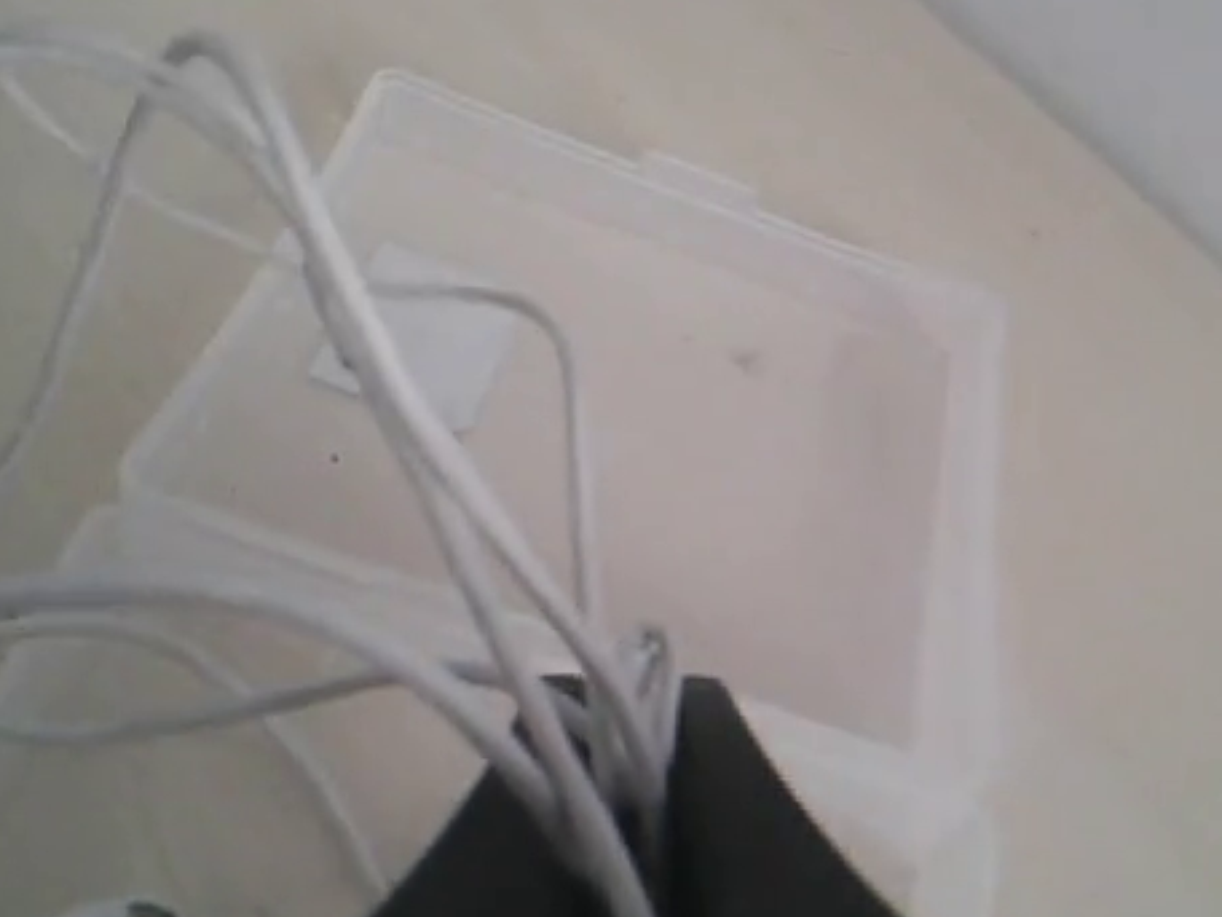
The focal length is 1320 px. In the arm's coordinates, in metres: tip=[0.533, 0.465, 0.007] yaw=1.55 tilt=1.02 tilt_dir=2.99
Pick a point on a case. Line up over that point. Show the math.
Case: at (840, 489)
Spot straight below the gripper: (546, 913)
Offset right in the image ~ 0.046 m
Offset up in the image ~ 0.069 m
Image right, in the arm's axes = (cos(yaw), sin(yaw)) = (cos(1.55), sin(1.55)) = (0.021, 1.000)
Image up, in the arm's axes = (-sin(yaw), cos(yaw)) = (-1.000, 0.021)
Move = offset right * image right + offset up * image up = 0.046 * (0.021, 1.000) + 0.069 * (-1.000, 0.021) = (-0.068, 0.047) m
Target = tip + move = (0.533, 0.465) + (-0.068, 0.047) = (0.465, 0.512) m
Length of the move = sqrt((-0.068)**2 + 0.047**2) = 0.083 m
Lined up to begin with (within 0.02 m)? 0.083 >= 0.02, so no
